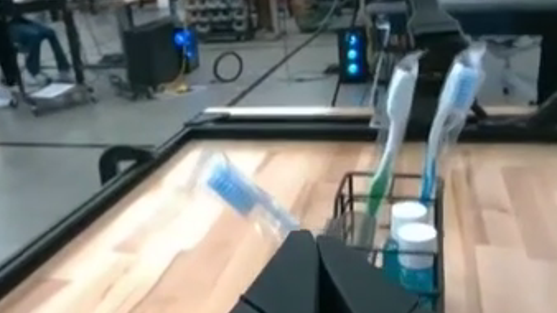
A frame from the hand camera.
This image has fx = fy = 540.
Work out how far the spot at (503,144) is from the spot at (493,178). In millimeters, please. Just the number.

122

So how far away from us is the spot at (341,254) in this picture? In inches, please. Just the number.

3.7

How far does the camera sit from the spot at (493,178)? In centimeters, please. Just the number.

69.4

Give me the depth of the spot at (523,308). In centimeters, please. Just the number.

46.2

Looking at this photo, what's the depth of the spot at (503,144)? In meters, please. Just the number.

0.792

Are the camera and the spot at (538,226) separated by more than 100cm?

nope

